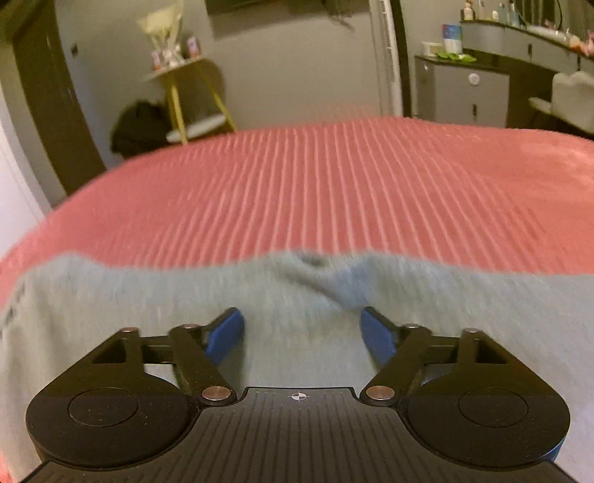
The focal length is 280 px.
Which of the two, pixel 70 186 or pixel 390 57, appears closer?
pixel 390 57

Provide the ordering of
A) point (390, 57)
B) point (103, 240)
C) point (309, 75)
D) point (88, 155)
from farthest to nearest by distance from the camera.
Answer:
point (88, 155) → point (309, 75) → point (390, 57) → point (103, 240)

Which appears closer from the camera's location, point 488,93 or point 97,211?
point 97,211

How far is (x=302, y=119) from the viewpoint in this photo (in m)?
1.76

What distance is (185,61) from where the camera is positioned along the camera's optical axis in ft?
4.05

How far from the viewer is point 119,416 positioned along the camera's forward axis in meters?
0.04

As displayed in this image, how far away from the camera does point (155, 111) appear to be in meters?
1.55

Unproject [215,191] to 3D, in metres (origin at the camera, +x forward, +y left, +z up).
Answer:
(0.323, 0.099, 0.066)

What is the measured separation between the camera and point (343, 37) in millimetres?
1361

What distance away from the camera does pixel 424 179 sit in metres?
0.27

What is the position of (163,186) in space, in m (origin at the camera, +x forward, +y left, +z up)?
(0.366, 0.194, 0.086)

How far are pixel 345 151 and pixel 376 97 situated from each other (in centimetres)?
156.9

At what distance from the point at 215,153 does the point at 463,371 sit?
17.08 inches

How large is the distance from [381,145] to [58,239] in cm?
50.4

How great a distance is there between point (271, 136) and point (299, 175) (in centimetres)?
15.2

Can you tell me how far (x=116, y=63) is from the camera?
1.48 m

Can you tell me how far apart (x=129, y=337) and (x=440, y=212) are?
0.789 feet

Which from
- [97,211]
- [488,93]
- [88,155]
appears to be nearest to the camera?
[97,211]

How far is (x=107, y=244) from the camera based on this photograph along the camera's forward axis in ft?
0.94

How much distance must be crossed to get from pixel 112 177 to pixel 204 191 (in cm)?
30.3

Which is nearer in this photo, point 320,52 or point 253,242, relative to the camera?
point 253,242

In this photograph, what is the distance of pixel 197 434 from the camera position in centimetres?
4.6

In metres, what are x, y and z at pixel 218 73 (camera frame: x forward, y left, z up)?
(1.582, 0.539, 1.175)
